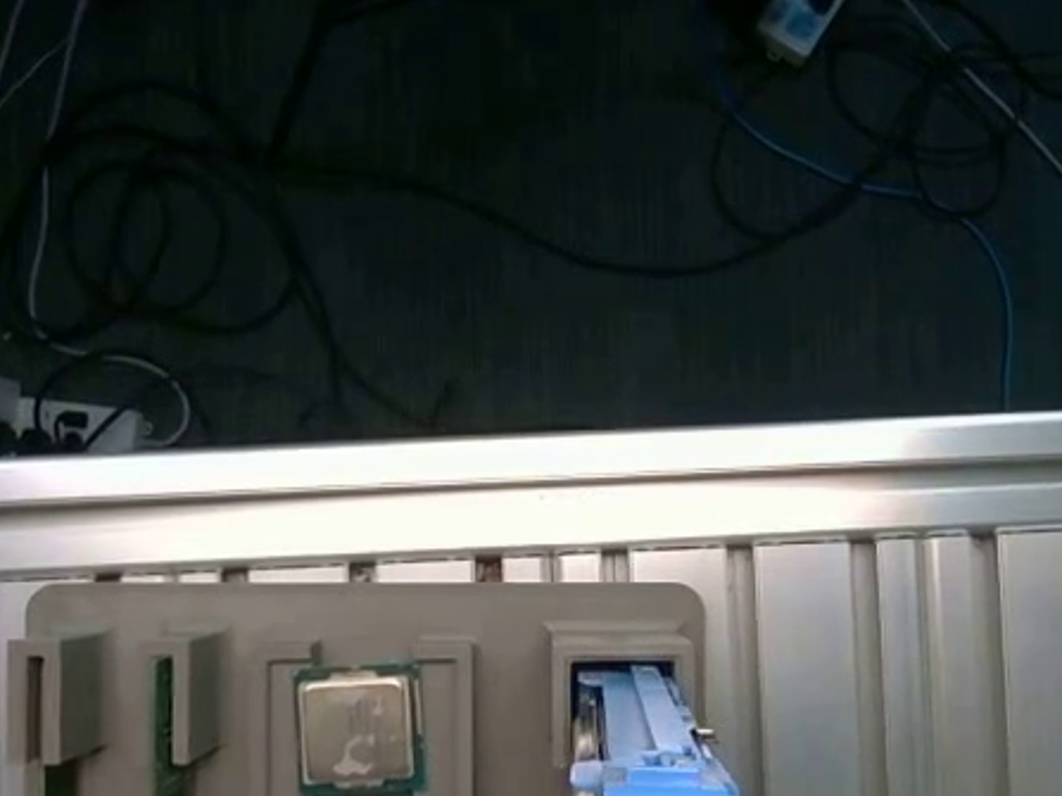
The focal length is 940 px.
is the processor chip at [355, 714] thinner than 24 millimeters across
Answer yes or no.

No.

